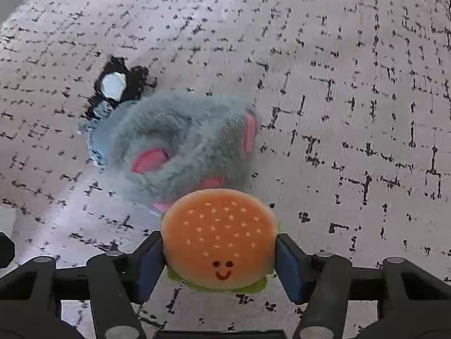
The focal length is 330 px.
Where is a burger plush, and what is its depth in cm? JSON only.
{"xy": [219, 236], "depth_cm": 12.8}
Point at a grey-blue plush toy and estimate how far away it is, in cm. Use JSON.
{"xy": [170, 145], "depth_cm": 19.5}
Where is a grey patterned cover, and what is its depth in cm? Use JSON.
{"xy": [399, 140], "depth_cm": 24.5}
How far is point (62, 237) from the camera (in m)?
0.235
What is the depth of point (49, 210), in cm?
25.2
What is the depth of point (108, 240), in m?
0.226
